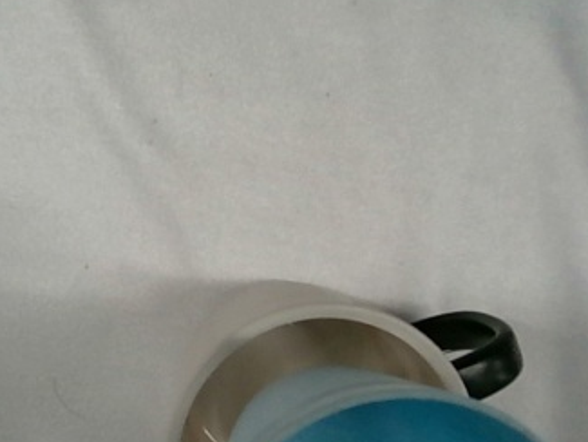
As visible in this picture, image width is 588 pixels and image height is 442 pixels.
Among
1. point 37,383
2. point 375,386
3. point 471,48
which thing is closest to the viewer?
point 375,386

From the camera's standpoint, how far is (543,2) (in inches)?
11.72

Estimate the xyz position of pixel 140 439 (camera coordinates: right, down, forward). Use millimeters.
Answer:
(-63, 90, 280)

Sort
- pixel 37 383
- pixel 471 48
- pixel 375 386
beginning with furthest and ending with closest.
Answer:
pixel 471 48, pixel 37 383, pixel 375 386

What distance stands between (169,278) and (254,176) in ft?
0.174

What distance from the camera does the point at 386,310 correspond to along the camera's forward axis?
0.961 ft

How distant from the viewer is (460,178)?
0.969ft

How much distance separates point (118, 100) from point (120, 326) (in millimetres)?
89

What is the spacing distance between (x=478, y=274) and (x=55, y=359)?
178mm

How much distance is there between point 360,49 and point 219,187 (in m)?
0.079

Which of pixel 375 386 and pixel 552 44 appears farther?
pixel 552 44

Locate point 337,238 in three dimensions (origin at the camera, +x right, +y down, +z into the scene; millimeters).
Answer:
(17, 7, 289)

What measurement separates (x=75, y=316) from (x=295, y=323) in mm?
88

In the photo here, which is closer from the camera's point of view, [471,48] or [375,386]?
[375,386]

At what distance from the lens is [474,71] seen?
0.966 ft

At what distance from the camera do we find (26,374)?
27.2 cm

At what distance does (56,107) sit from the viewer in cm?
27.1

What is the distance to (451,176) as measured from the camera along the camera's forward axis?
295mm

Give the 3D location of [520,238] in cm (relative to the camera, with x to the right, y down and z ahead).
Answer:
(9.5, 0.8, 30.0)

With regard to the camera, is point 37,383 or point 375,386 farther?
point 37,383

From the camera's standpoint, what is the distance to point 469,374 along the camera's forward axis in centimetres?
26.4

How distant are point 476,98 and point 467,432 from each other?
15.6 cm

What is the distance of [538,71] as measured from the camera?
299 millimetres
